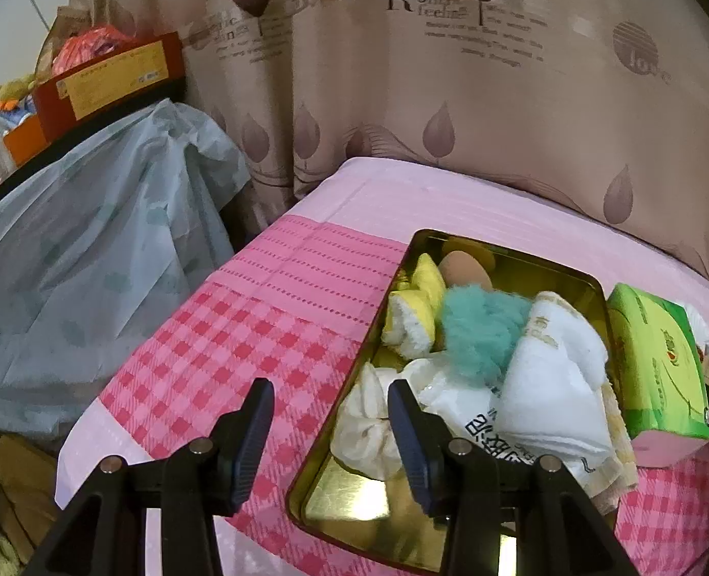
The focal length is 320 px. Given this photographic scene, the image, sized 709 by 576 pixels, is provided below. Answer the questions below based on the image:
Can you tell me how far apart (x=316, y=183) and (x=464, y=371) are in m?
0.42

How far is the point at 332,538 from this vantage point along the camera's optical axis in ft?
0.34

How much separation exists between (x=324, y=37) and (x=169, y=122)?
0.41 meters

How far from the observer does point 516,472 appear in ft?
0.22

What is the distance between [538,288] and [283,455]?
0.25 meters

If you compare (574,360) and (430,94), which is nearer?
(574,360)

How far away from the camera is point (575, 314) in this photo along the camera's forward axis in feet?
0.48

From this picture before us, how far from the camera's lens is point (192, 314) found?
0.866 ft

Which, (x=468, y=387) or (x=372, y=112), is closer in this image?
(x=468, y=387)

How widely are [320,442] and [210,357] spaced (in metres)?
0.13

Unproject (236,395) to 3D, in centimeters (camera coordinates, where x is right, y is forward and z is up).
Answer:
(-8.6, 20.9, -7.9)

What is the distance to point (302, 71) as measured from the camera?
1.197 feet

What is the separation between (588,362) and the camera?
0.13m

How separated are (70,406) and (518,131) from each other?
974 millimetres

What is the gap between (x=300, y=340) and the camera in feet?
0.81

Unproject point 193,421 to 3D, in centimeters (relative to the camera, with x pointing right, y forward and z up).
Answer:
(-11.5, 19.1, -9.7)

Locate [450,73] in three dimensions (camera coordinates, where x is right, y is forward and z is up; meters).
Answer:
(0.137, 0.343, 0.292)

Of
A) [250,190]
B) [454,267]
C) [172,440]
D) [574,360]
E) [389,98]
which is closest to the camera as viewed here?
[574,360]

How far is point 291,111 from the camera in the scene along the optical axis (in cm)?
45.8

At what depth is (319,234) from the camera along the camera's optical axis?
13.62 inches

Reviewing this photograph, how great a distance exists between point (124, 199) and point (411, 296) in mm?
617

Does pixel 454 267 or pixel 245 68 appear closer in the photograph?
pixel 454 267

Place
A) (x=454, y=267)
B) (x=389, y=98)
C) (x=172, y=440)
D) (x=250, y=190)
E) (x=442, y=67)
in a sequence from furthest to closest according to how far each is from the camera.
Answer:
1. (x=250, y=190)
2. (x=389, y=98)
3. (x=442, y=67)
4. (x=454, y=267)
5. (x=172, y=440)
